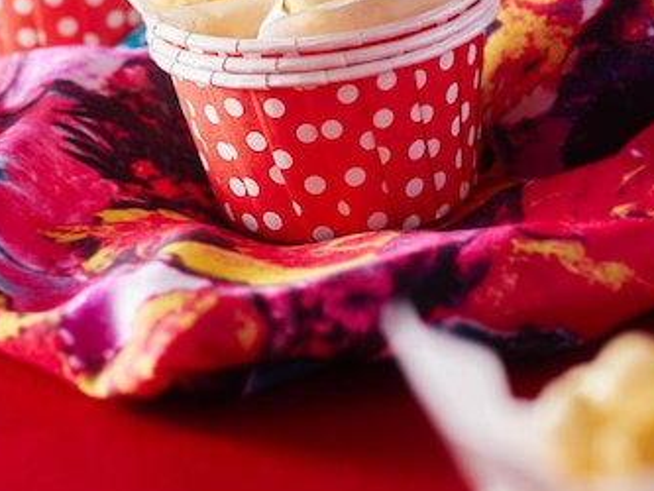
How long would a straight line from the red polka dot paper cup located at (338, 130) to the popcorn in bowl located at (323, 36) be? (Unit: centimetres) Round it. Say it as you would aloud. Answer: two centimetres
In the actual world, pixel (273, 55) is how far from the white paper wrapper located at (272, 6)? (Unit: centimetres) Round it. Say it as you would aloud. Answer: one centimetre
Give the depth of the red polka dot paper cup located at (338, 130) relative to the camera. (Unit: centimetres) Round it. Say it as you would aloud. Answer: forty-nine centimetres
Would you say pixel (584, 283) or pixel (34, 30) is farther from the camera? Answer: pixel (34, 30)
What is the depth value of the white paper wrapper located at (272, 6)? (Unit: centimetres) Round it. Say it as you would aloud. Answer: forty-eight centimetres
